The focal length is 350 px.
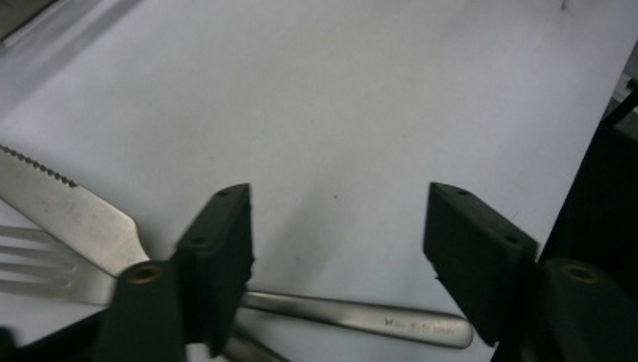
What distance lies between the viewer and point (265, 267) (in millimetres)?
138

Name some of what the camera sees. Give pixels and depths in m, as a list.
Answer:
- fork [89, 288]: 0.126 m
- knife [349, 311]: 0.138 m

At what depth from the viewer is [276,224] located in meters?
0.143

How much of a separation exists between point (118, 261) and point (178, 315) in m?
0.085

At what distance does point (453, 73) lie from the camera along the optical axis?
177 millimetres

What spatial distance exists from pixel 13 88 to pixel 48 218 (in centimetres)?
6.5

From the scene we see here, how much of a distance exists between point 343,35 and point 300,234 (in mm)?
102

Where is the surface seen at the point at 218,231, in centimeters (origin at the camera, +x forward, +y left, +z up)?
(7.4, 2.2, -1.1)

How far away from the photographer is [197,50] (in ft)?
0.525

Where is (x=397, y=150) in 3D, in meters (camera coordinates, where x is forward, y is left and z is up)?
(0.161, -0.036, 0.014)

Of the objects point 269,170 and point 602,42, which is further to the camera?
point 602,42

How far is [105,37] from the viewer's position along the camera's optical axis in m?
0.155

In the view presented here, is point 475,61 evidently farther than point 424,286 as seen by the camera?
Yes

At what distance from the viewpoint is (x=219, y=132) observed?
151mm

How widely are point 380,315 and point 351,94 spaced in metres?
0.100

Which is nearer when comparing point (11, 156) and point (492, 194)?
point (11, 156)

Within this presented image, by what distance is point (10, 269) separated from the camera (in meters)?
0.124

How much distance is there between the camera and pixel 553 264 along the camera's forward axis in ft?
0.224
